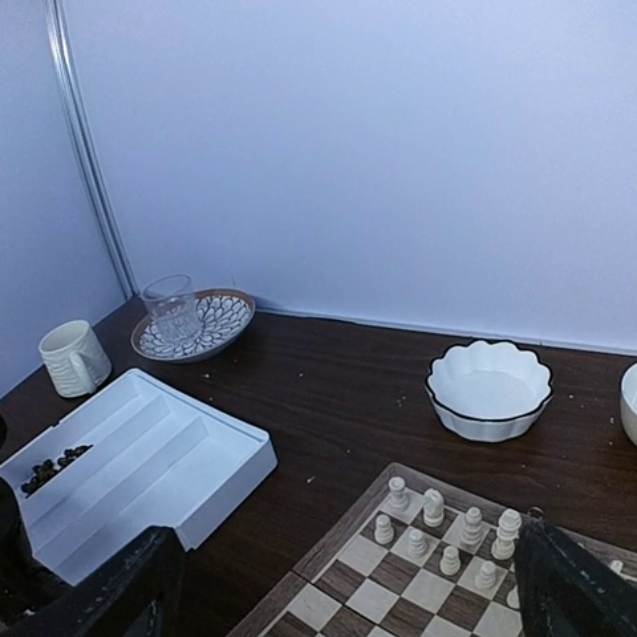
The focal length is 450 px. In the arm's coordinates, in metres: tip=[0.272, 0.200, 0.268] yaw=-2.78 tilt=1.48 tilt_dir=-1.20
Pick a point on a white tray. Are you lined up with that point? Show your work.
White tray: at (174, 463)
Where the gripper would land if lowered vertically: below the image
Gap right in the image ≈ -0.231 m
Gap up in the image ≈ 0.271 m
Image right, in the arm's axes = (cos(yaw), sin(yaw)) = (cos(-2.78), sin(-2.78)) = (-0.935, -0.354)
Image up, in the arm's axes = (-sin(yaw), cos(yaw)) = (0.354, -0.935)
Move = gap right · image right + gap up · image up = -0.231 · (-0.935, -0.354) + 0.271 · (0.354, -0.935) = (0.312, -0.172) m
Target = tip + move = (0.272, 0.200) + (0.312, -0.172) = (0.584, 0.028) m
Length of the move = √(0.312² + (-0.172)²) = 0.356 m
Lined up (within 0.02 m)? 0.356 ≥ 0.02, so no
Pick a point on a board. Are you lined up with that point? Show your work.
Board: at (354, 587)
Where the gripper would land if lowered vertically: below the image
Gap right in the image ≈ -0.029 m
Gap up in the image ≈ 0.109 m
Image right, in the arm's axes = (cos(yaw), sin(yaw)) = (cos(-2.78), sin(-2.78)) = (-0.935, -0.354)
Image up, in the arm's axes = (-sin(yaw), cos(yaw)) = (0.354, -0.935)
Move = gap right · image right + gap up · image up = -0.029 · (-0.935, -0.354) + 0.109 · (0.354, -0.935) = (0.066, -0.092) m
Target = tip + move = (0.272, 0.200) + (0.066, -0.092) = (0.338, 0.108) m
Length of the move = √(0.066² + (-0.092)²) = 0.113 m
Lined up (within 0.02 m)? 0.113 ≥ 0.02, so no
